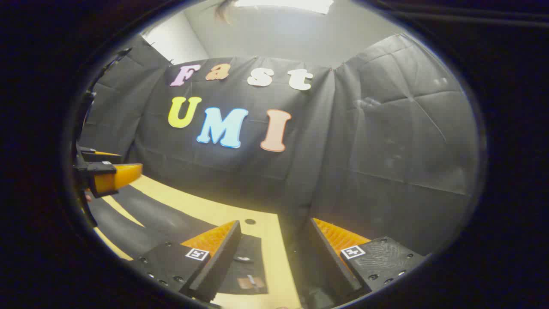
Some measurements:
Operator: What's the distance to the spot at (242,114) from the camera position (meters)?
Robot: around 0.870 meters
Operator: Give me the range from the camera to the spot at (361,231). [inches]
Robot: around 16.1 inches
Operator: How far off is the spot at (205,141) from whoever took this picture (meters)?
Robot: around 0.864 meters
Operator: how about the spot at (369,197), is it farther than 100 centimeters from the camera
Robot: no
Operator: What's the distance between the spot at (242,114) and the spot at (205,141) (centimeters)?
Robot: around 33.7 centimeters
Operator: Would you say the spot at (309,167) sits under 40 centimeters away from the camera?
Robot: no
